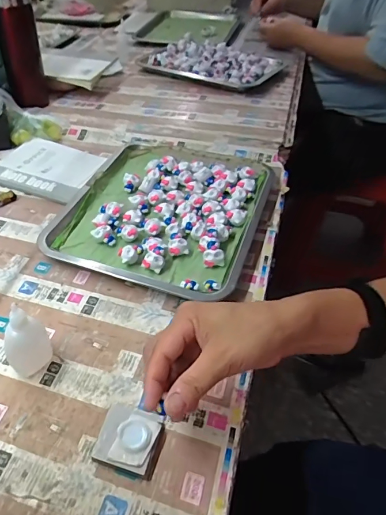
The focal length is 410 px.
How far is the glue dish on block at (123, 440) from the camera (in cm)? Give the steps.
Endpoints: (137, 407), (115, 467)
Physical span ≈ 5.6 cm
Span in pixels = √((137 − 115)² + (467 − 407)²) = 64 px
Depth = focal length × physical span ÷ span in pixels = 410 × 5.6 ÷ 64 = 35.9 cm
